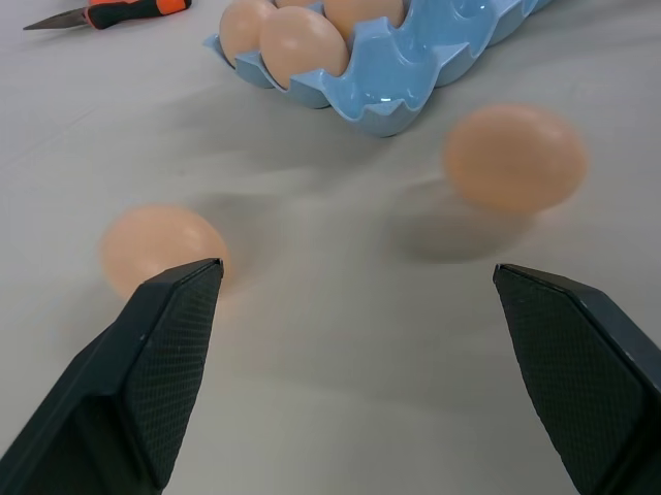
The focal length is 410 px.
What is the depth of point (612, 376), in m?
0.06
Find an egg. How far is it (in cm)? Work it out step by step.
Pixel: (300, 41)
Endpoints: (261, 53), (338, 35)
Apparent span = √((338 − 261)² + (53 − 35)²) = 79 px
Real span ≈ 3.9 cm
Depth = focal length × real span / apparent span = 410 × 3.9 / 79 = 20.2 cm
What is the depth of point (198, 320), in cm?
8.6
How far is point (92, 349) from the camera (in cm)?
6.3
